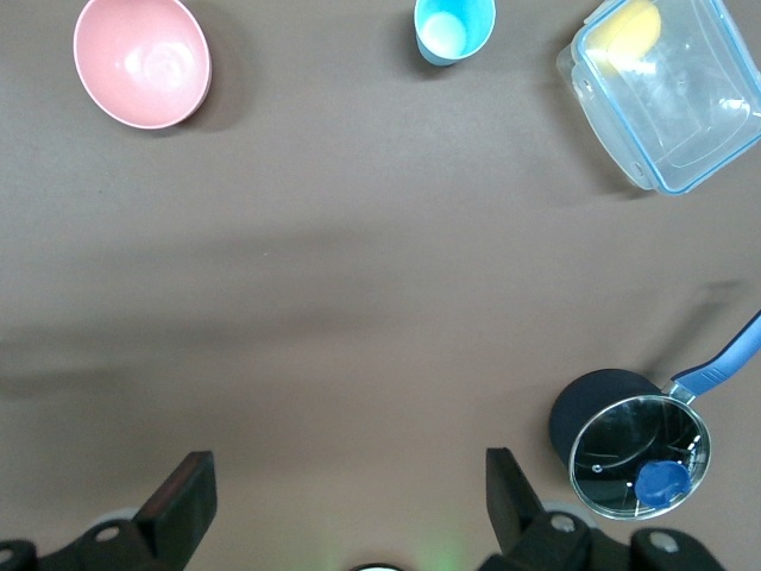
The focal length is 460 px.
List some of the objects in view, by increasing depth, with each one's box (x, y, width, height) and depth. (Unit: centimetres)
yellow lemon: [585, 0, 76, 75]; 47.0 cm
clear plastic container: [558, 0, 203, 195]; 49.1 cm
pink bowl: [74, 0, 136, 128]; 50.0 cm
blue cup: [414, 0, 82, 67]; 51.0 cm
glass pot lid: [570, 395, 140, 125]; 61.2 cm
blue saucepan: [549, 312, 212, 208]; 61.2 cm

